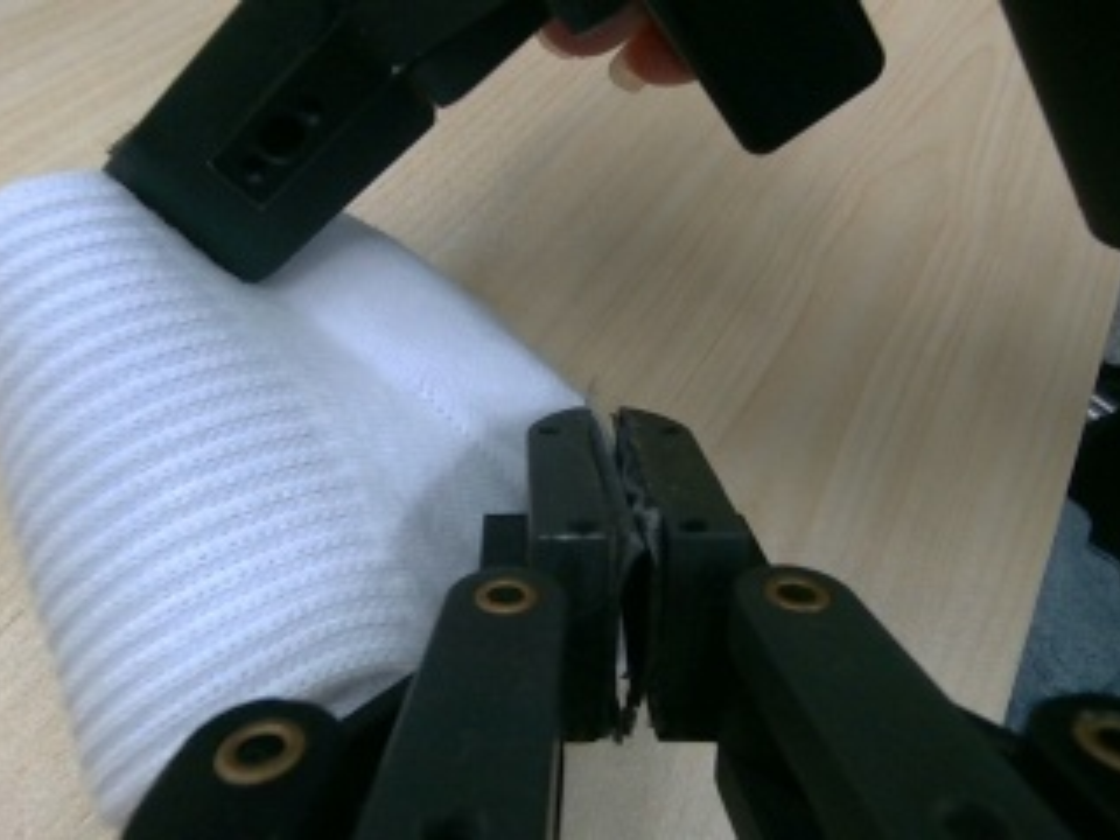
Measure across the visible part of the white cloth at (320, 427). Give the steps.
Actual size ≈ 6.7 cm
Edges: (14, 519), (541, 362)
Apparent size = √((541 − 14)² + (519 − 362)²) = 550 px
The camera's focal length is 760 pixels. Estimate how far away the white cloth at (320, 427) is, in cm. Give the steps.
Distance = focal length × actual size ÷ apparent size = 760 × 6.7 ÷ 550 = 9.3 cm
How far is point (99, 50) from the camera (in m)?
0.150
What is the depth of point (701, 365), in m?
0.159
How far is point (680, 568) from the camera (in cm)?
7.6
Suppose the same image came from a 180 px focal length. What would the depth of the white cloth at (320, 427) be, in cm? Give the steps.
Distance = focal length × actual size ÷ apparent size = 180 × 6.7 ÷ 550 = 2.2 cm
